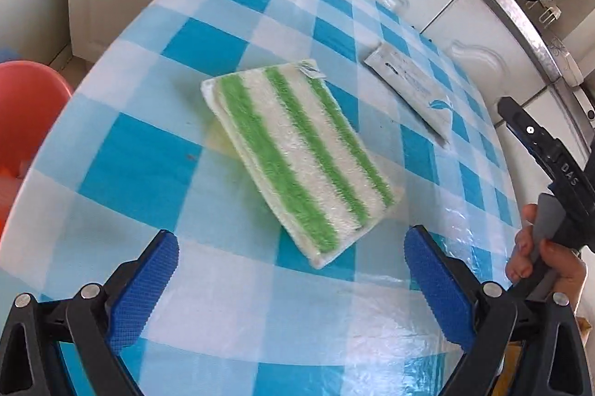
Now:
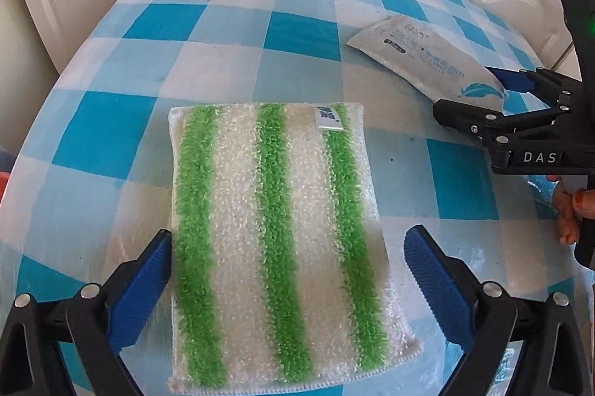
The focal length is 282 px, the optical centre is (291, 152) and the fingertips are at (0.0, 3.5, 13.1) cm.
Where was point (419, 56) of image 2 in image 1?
[404, 76]
